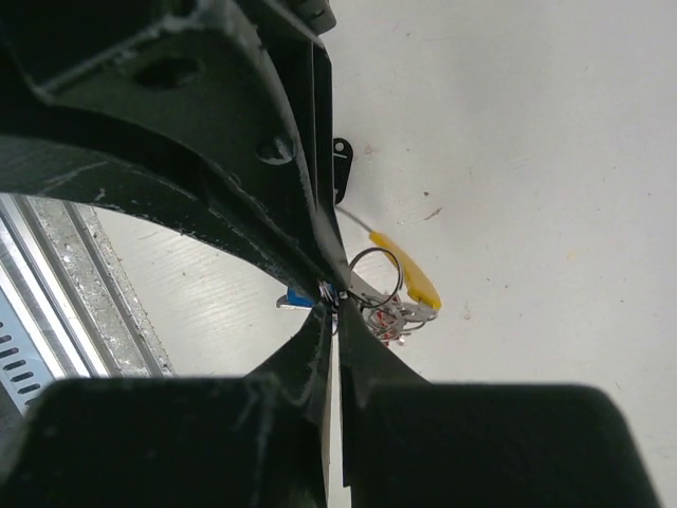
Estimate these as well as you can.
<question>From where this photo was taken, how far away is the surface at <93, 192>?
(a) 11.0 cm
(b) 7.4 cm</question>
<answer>b</answer>
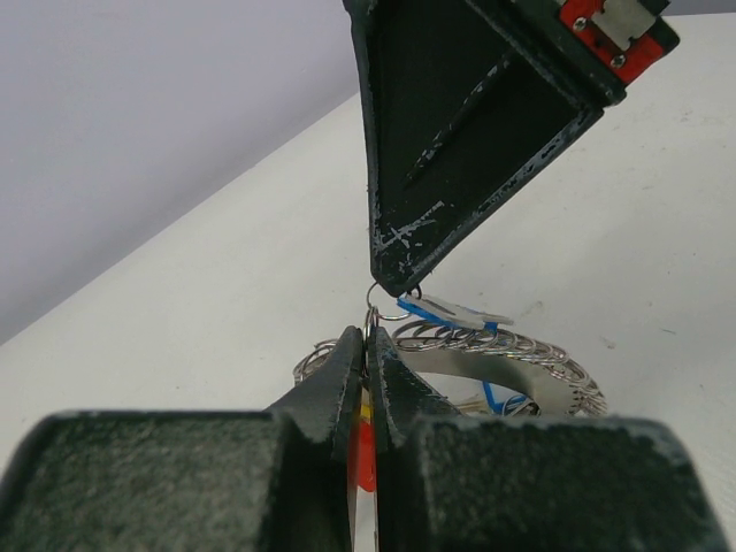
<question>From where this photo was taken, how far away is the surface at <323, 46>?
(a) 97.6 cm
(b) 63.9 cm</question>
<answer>b</answer>
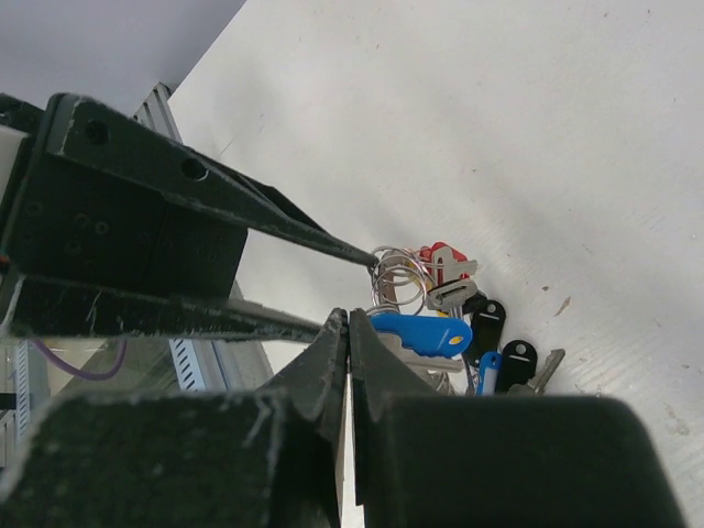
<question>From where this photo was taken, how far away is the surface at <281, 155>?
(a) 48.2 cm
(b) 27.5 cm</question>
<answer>a</answer>
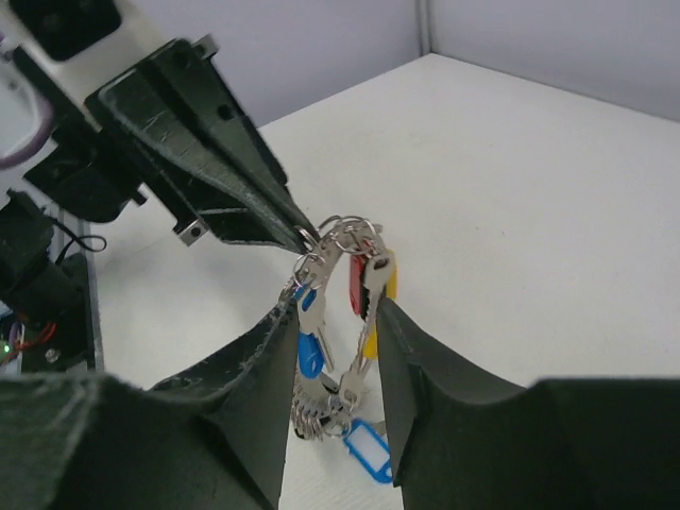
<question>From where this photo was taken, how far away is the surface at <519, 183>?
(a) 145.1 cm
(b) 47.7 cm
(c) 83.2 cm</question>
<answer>b</answer>
